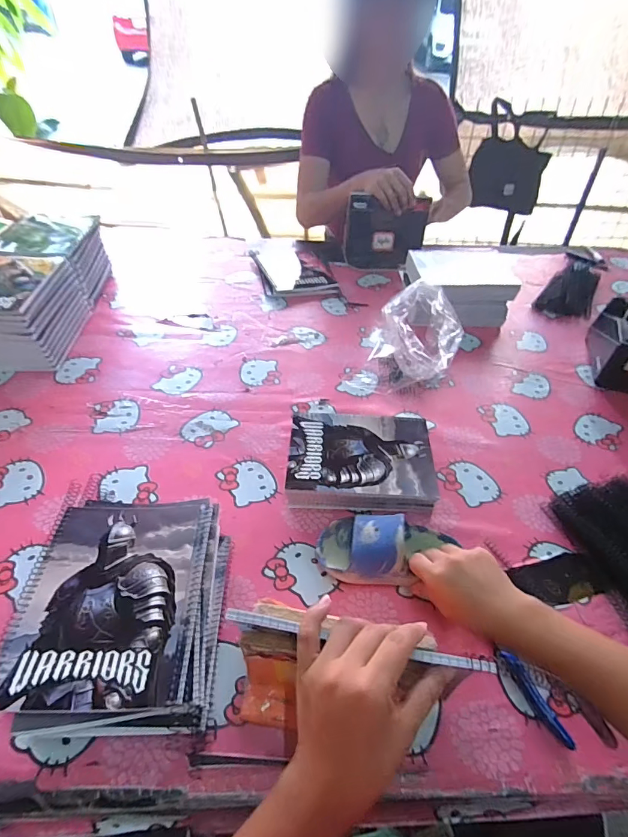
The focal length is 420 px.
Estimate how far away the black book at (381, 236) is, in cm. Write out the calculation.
Edges: (344, 230), (425, 230)
Real span ≈ 20.5 cm
Apparent span = 425 - 344 = 81 px
Depth = focal length · real span / apparent span = 420 · 20.5 / 81 = 106.3 cm
